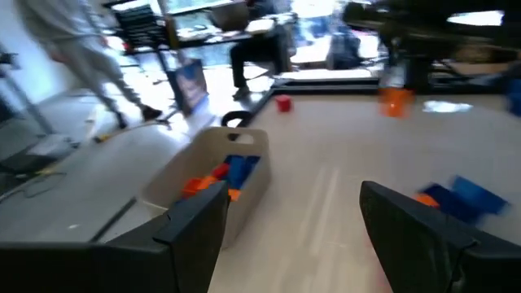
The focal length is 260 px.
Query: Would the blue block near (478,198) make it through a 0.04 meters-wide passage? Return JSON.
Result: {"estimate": true}
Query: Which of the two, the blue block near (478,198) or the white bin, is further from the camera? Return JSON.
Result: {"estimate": "white bin"}
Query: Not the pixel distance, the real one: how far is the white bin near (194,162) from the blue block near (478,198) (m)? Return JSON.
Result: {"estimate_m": 0.407}
